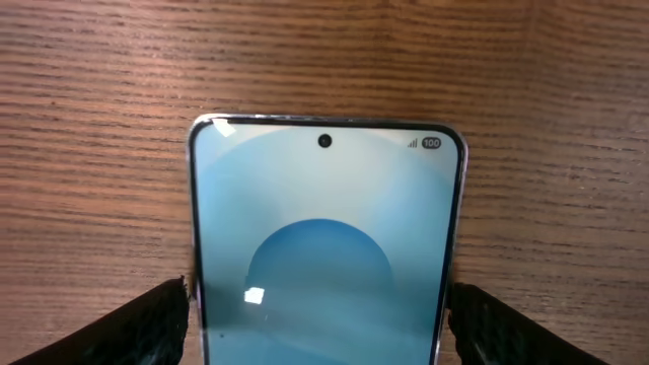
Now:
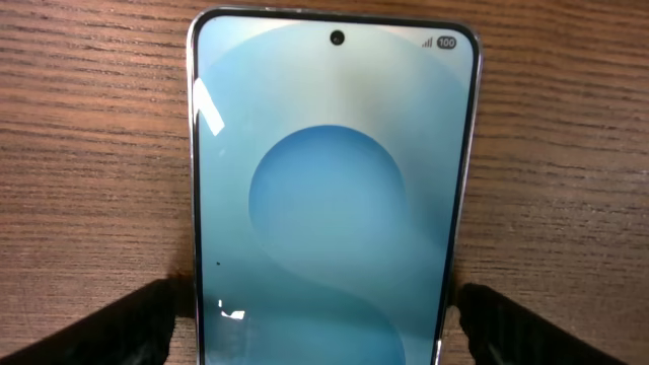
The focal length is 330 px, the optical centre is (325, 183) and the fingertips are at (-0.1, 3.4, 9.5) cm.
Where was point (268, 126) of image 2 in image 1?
[262, 219]
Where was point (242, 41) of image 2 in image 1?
[236, 144]
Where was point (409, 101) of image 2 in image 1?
[395, 197]
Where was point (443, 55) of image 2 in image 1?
[428, 154]
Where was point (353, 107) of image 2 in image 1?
[342, 203]
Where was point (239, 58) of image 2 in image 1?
[233, 160]
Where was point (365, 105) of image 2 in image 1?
[354, 201]
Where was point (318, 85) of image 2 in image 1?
[308, 183]
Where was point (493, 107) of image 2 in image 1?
[478, 191]
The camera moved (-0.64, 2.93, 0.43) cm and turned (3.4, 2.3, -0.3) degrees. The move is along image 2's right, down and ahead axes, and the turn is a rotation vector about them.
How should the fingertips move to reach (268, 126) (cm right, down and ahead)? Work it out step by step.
Match in image 1: (262, 219)
Lens distortion: small
Corrected for the turn = (262, 219) rotated by (-3.4, -2.3, 0.3) degrees = (247, 239)
Disparity in y = 239 - 126 = 113 px
Pixels from centre = 239 - 183 = 56 px
Depth = (focal length * move down - pixels from centre * move ahead) / disparity = (330 * 2.93 - 56 * 0.43) / 113 = (966.9 - 24.08) / 113 = 942.82 / 113 = 8.3 cm
Right of the camera = (x - centre x) * depth / focal length = (268 - 325) * 8.3 / 330 = -1.4 cm
Down from the camera = (y - centre y) * depth / focal length = (126 - 183) * 8.3 / 330 = -1.4 cm
From the fingertips = (right, down, depth) - fingertips = (-1.4, -1.4, 8.3) - (-0.1, 3.4, 9.5) = (-1.3, -4.8, -1.2) cm
If I closed now, would that point be between the fingertips? no
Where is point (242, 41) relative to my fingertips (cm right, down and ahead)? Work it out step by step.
Match in image 1: (236, 144)
Lens distortion: small
Corrected for the turn = (236, 144) rotated by (-3.4, -2.3, 0.3) degrees = (222, 163)
Disparity in y = 163 - 41 = 122 px
Pixels from centre = 163 - 183 = -20 px
Depth = (focal length * move down - pixels from centre * move ahead) / disparity = (330 * 2.93 - (-20) * 0.43) / 122 = (966.9 - (-8.6)) / 122 = 975.5 / 122 = 8.0 cm
Right of the camera = (x - centre x) * depth / focal length = (242 - 325) * 8.0 / 330 = -2.0 cm
Down from the camera = (y - centre y) * depth / focal length = (41 - 183) * 8.0 / 330 = -3.4 cm
From the fingertips = (right, down, depth) - fingertips = (-2.0, -3.4, 8.0) - (-0.1, 3.4, 9.5) = (-1.9, -6.8, -1.5) cm
If I closed now, would that point be between the fingertips? no
